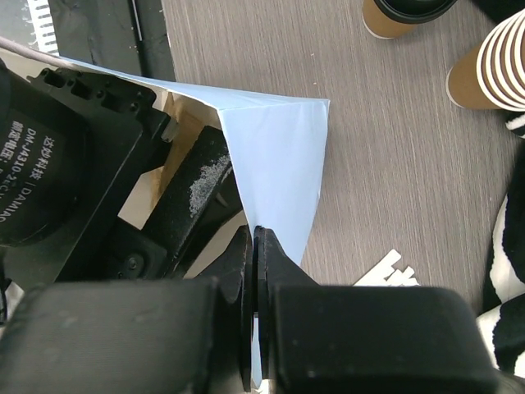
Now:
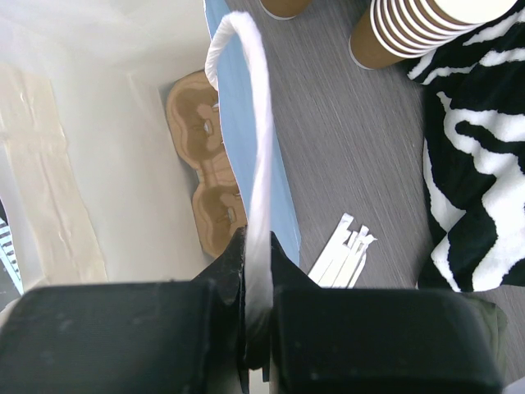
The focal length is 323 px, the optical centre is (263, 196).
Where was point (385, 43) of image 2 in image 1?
[486, 90]
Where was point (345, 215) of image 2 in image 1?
[393, 251]
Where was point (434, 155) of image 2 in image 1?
[510, 217]
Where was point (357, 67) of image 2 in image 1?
[449, 103]
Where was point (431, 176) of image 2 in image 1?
[501, 239]
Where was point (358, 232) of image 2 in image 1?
[401, 272]
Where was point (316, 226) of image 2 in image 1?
[359, 254]
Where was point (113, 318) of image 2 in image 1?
on the gripper
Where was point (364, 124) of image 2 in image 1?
[440, 164]
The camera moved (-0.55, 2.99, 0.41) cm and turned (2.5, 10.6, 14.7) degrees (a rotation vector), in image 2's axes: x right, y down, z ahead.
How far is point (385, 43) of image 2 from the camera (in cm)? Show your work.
In image 1: (486, 90)
Lens distortion: small
With the camera's turn undone = (486, 90) rotated by (-2.5, -10.6, -14.7) degrees = (377, 74)
Shift in y = 74 − 43 = 31 px
Pixels from centre = 74 − 196 = -122 px
Depth = (focal length × move down − pixels from centre × move ahead) / shift = (323 × 2.99 − (-122) × 0.41) / 31 = (965.77 − (-50.02)) / 31 = 1015.79 / 31 = 32.8 cm
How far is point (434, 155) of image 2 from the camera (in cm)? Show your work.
In image 1: (510, 217)
Lens distortion: small
With the camera's turn undone = (510, 217) rotated by (-2.5, -10.6, -14.7) degrees = (426, 179)
Shift in y = 179 − 155 = 24 px
Pixels from centre = 179 − 196 = -17 px
Depth = (focal length × move down − pixels from centre × move ahead) / shift = (323 × 2.99 − (-17) × 0.41) / 24 = (965.77 − (-6.97)) / 24 = 972.74 / 24 = 40.5 cm
